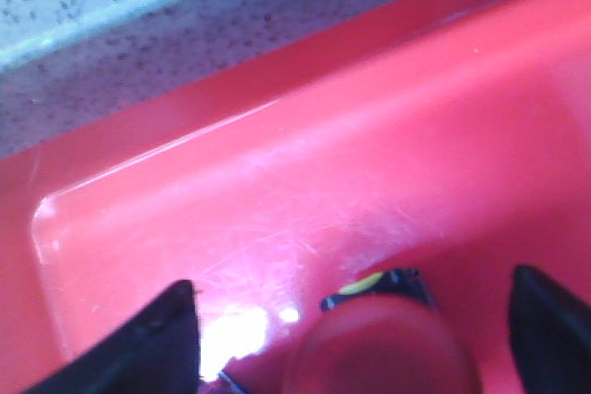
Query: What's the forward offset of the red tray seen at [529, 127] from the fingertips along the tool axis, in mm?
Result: 77 millimetres
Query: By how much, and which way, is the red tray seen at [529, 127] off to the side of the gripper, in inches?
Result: Right 2.2 inches
